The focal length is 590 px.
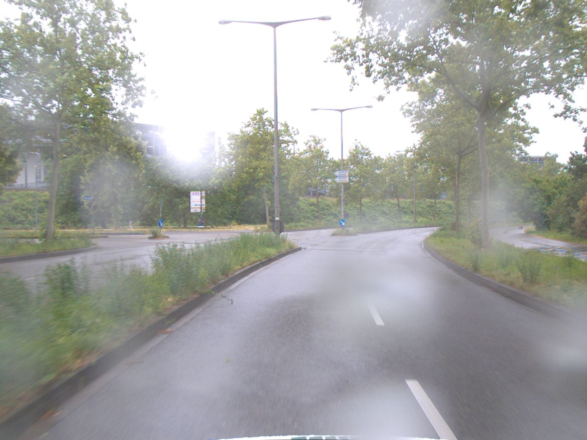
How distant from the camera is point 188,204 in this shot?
63.4 meters

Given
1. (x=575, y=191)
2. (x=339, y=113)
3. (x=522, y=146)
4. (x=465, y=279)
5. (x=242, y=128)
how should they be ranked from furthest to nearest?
(x=242, y=128) > (x=339, y=113) > (x=522, y=146) > (x=575, y=191) > (x=465, y=279)

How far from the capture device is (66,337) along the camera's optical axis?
5.32 metres

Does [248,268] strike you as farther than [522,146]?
No

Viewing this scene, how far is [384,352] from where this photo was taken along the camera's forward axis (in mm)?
6993

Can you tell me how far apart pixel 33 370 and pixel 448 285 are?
11.4 metres

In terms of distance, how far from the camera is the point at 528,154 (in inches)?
1372

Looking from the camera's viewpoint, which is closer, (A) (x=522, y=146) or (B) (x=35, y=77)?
(B) (x=35, y=77)

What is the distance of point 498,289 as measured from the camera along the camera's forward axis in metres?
13.3

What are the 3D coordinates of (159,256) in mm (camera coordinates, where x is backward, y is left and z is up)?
(-12764, 2860, -738)

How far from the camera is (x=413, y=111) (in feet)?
123

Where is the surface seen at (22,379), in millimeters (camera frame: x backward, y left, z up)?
(-4680, 2114, -1187)

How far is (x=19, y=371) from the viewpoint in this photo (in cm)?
460

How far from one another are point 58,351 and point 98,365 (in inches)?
22.9

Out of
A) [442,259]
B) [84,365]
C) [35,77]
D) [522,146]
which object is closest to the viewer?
[84,365]

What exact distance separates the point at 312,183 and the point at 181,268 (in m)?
61.2

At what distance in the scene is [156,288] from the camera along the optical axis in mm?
9582

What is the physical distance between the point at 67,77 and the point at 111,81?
7.54 feet

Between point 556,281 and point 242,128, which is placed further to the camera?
point 242,128

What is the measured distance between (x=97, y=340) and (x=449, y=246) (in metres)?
23.6

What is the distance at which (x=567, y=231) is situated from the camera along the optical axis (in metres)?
40.0

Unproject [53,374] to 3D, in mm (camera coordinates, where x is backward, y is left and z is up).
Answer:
(-4814, 1932, -1184)

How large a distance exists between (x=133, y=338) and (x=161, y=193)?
196ft
